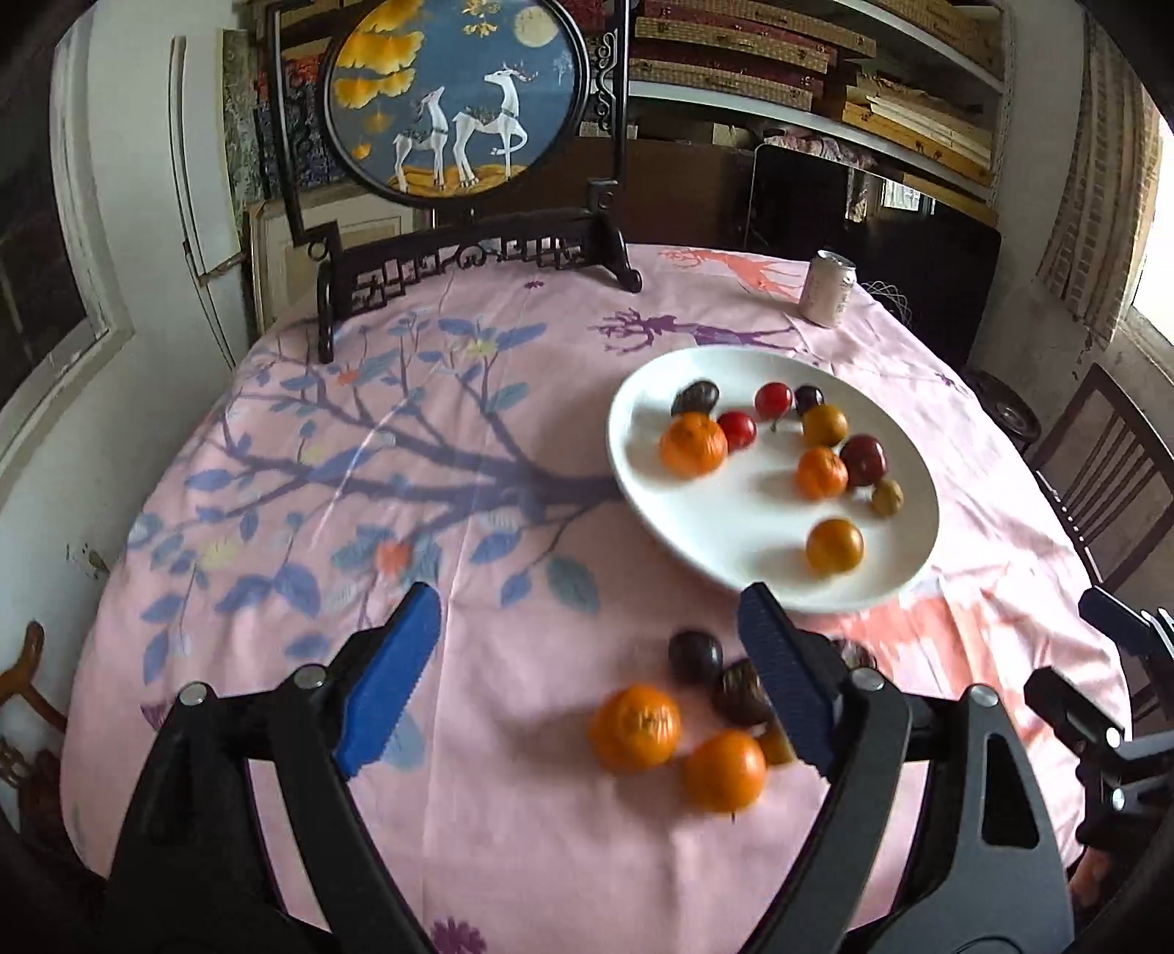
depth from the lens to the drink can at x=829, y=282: 46.3cm
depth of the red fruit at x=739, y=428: 30.4cm
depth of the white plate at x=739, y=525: 27.5cm
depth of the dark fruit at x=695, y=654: 19.9cm
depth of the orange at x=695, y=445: 27.9cm
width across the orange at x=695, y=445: 4.1cm
